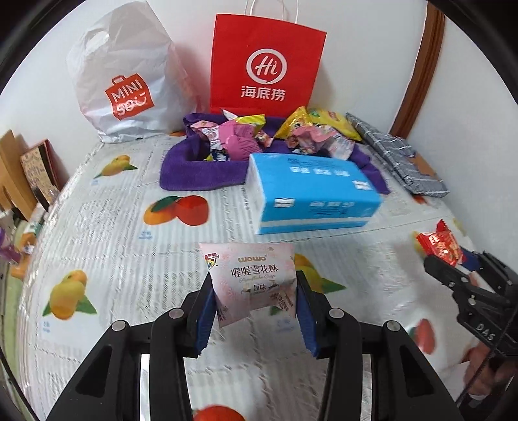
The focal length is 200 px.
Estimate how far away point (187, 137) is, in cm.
29.2
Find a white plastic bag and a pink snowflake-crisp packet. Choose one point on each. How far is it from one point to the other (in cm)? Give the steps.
White plastic bag: at (133, 91), depth ≈ 26.4 cm
Pink snowflake-crisp packet: at (252, 277), depth ≈ 9.9 cm
Difference across the image ≈ 36.5 cm
Depth difference = 26.4 - 9.9 = 16.5 cm
Total distance = √(difference across the image² + depth difference²) = √(36.5² + 16.5²) = 40.1 cm
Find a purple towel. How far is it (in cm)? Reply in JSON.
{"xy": [184, 170], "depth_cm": 23.7}
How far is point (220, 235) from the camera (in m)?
0.215
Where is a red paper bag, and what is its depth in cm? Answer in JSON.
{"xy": [265, 62], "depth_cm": 30.5}
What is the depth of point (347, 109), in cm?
51.9
